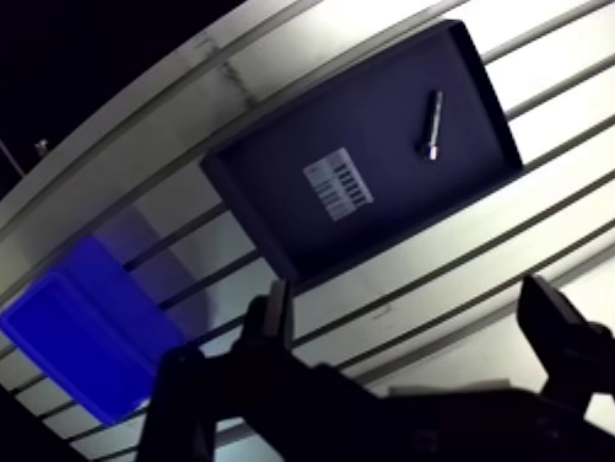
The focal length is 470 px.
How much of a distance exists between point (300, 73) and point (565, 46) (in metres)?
0.21

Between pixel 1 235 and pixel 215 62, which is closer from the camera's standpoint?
pixel 215 62

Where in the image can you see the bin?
(84, 327)

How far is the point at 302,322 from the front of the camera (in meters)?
0.43

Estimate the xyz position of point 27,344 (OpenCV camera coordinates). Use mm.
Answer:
(-251, 100, 359)

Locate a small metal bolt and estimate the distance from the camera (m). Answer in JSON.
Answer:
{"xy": [433, 124], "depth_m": 0.331}

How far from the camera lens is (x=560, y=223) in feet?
1.25

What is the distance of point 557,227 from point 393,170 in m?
0.17

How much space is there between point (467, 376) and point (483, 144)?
24.7cm

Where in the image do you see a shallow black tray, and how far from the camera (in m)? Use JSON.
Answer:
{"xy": [397, 203], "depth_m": 0.367}

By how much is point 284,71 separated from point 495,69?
0.16 meters

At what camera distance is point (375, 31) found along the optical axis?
12.32 inches

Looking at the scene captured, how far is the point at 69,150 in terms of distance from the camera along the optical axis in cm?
35.1

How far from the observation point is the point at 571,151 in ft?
1.15

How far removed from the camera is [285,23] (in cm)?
31.1

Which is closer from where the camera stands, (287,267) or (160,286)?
(287,267)

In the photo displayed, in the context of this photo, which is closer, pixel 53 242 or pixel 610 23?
pixel 610 23

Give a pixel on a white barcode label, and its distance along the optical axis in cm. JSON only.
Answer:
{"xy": [336, 184], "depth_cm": 36.0}

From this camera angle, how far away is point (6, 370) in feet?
1.55

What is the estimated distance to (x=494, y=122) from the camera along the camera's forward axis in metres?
0.33

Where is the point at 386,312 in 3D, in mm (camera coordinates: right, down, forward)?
(72, 75, 425)
